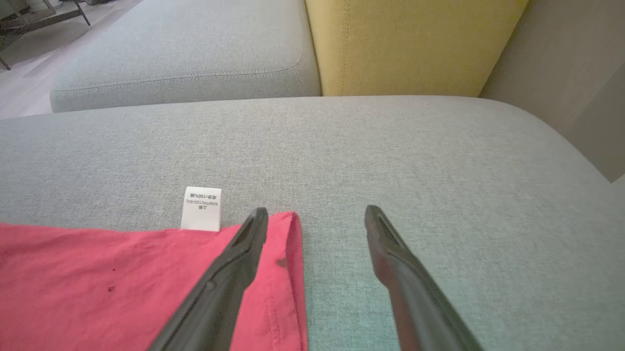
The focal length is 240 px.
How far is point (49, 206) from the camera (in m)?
0.201
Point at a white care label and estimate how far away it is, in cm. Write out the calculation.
Position in the image: (201, 208)
Edges: (183, 207), (221, 210)
Size in the image = √((221 - 183)² + (210 - 207)²) = 38 px
True size ≈ 3.1 cm
Distance from the camera = focal length × true size / size in the image = 240 × 3.1 / 38 = 19.6 cm
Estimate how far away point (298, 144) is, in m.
0.249
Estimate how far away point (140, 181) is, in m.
0.216
